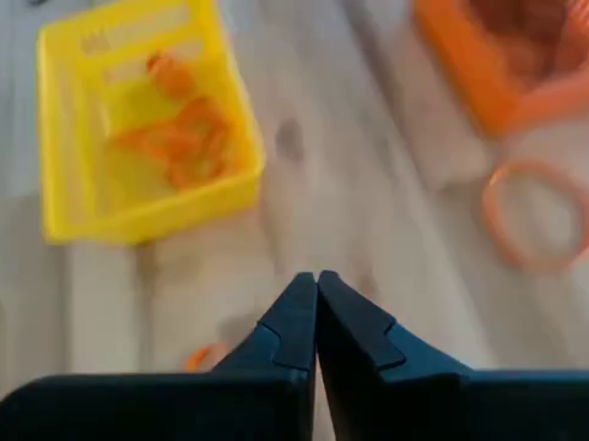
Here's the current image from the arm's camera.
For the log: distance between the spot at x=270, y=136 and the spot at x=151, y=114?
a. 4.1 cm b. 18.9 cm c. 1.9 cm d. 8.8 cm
d
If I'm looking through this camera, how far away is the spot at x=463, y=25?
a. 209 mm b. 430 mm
a
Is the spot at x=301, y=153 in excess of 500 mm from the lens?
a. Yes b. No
b
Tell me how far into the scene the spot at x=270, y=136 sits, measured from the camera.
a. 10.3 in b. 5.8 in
a
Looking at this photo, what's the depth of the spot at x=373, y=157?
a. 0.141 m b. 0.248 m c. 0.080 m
b
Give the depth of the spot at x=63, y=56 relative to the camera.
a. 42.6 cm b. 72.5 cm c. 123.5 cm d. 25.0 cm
d
